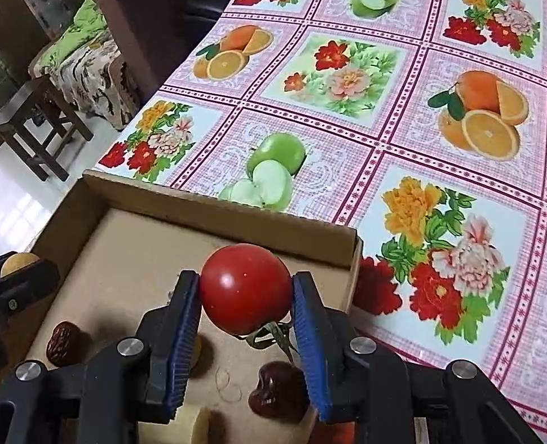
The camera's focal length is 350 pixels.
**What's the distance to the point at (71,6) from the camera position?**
Along the camera's viewing axis, the point at (71,6) is 2246 mm out.

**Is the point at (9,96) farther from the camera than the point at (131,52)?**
Yes

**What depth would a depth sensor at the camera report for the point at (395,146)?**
The z-distance from the camera to the point at (395,146) is 222 mm.

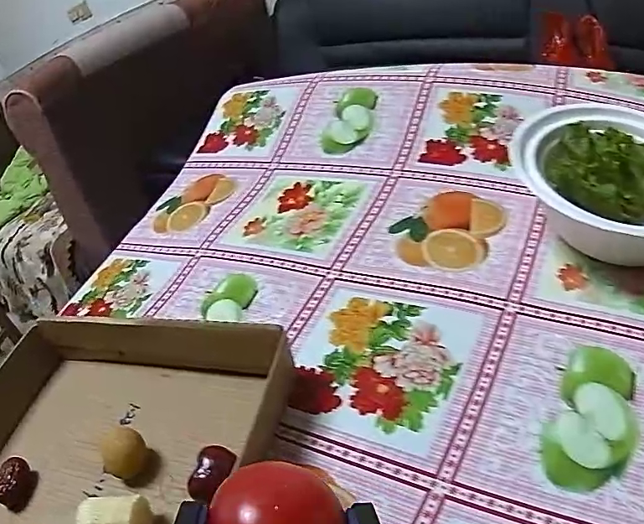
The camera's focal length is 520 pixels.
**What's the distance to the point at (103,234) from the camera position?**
Along the camera's viewing axis, the point at (103,234) is 1357 mm out.

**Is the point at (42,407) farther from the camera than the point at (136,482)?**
Yes

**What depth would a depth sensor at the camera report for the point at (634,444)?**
The z-distance from the camera to the point at (634,444) is 200 mm.

